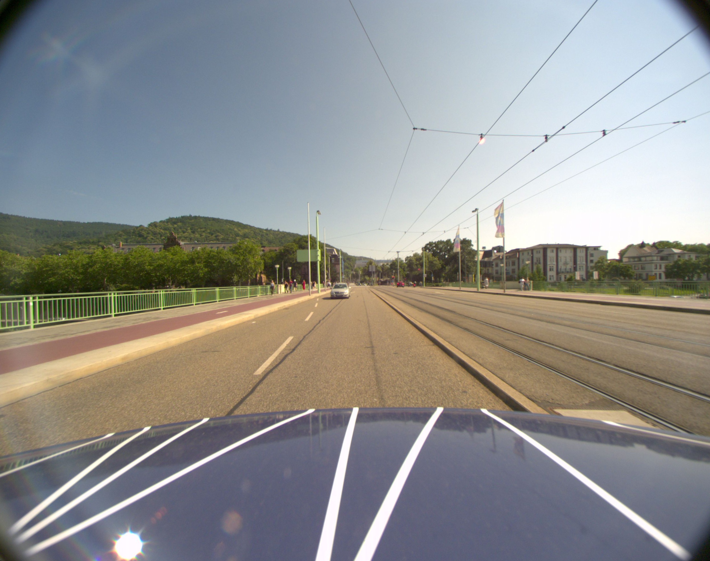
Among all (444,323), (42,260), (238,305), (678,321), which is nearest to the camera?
(444,323)

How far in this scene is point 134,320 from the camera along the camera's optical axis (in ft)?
33.6

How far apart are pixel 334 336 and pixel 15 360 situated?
6.80 meters

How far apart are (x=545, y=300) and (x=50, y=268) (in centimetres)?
11061

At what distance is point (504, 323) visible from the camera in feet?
28.4

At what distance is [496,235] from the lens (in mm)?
25976

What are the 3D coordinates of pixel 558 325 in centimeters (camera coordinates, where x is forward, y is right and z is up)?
(815, 661, -138)

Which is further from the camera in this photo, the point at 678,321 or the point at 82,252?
the point at 82,252

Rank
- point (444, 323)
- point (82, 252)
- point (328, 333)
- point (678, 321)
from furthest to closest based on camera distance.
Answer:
point (82, 252) → point (678, 321) → point (444, 323) → point (328, 333)

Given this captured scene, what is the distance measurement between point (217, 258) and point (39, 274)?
169 ft

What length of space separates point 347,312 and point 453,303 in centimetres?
734

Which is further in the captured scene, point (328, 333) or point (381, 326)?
point (381, 326)

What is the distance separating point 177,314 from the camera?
40.3 feet

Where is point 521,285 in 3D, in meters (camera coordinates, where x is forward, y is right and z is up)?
(28.59, 19.00, -0.23)

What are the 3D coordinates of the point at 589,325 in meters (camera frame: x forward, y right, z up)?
(8.05, 7.54, -1.36)

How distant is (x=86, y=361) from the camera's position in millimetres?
5022

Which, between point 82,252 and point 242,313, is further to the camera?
point 82,252

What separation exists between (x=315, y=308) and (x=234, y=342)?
8851 millimetres

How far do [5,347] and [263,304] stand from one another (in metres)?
11.1

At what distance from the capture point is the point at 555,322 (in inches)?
342

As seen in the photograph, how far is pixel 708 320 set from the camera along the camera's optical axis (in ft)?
32.6

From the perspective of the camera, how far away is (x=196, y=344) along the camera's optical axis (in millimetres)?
7110

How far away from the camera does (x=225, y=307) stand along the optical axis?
49.1ft
